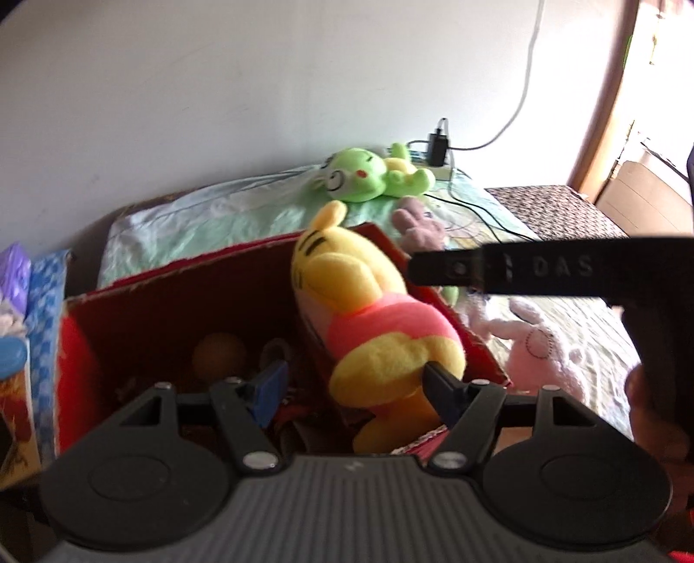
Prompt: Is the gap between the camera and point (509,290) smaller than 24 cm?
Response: yes

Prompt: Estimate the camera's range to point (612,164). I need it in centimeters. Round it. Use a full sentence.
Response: In this image, the depth of point (612,164) is roughly 115 cm.

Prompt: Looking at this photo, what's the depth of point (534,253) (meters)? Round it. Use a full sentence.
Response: Point (534,253) sits 0.09 m from the camera.

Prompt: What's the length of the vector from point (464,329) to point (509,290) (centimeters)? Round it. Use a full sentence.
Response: The vector from point (464,329) to point (509,290) has a length of 12 cm.

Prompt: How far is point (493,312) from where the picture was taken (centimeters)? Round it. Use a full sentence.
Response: In this image, the depth of point (493,312) is roughly 35 cm.

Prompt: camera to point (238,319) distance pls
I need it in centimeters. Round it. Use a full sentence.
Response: The camera sees point (238,319) at a depth of 28 cm.

